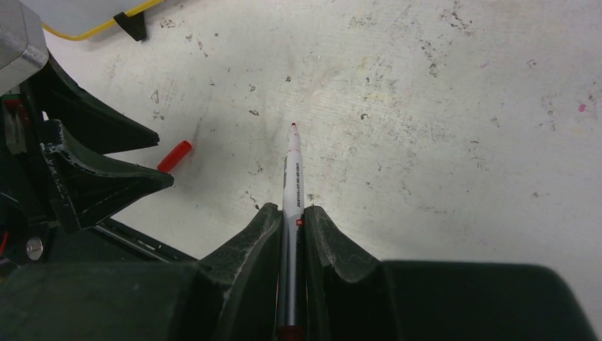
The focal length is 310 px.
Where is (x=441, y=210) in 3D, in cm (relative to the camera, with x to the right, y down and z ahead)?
(11.1, 3.1, 23.8)

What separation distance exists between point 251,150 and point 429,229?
0.169 m

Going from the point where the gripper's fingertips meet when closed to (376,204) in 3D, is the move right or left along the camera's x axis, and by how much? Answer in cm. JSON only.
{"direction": "right", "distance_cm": 6.7}

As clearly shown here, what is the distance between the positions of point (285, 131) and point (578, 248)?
0.235 metres

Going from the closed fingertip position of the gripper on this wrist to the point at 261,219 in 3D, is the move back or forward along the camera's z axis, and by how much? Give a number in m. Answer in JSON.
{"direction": "back", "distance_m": 0.036}

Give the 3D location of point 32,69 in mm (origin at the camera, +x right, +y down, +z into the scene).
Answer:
(-127, -48, 145)

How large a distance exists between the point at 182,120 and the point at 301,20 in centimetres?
15.6

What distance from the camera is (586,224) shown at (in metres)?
0.209

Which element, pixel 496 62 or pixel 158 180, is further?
pixel 158 180

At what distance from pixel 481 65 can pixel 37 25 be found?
27.8cm

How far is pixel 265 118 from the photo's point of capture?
0.289m

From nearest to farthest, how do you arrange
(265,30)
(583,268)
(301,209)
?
(301,209)
(583,268)
(265,30)

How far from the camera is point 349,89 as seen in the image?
10.38 inches

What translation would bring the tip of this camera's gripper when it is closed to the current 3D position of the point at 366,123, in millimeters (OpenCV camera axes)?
(60, -57, 109)

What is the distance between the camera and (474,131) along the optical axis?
0.760 feet

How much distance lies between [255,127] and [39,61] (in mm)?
169

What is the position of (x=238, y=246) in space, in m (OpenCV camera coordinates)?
(-0.017, 0.022, 0.087)

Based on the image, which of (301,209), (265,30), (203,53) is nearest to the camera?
(301,209)

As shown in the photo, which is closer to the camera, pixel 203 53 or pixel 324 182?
pixel 324 182

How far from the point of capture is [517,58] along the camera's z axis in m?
0.223

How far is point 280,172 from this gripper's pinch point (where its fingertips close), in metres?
0.136

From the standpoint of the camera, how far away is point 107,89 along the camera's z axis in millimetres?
357

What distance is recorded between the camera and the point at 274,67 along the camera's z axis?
11.30 inches

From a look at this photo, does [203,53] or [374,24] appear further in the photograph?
[203,53]

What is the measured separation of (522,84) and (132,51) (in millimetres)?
379

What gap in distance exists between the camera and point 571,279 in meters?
0.211

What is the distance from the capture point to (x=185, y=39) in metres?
0.321
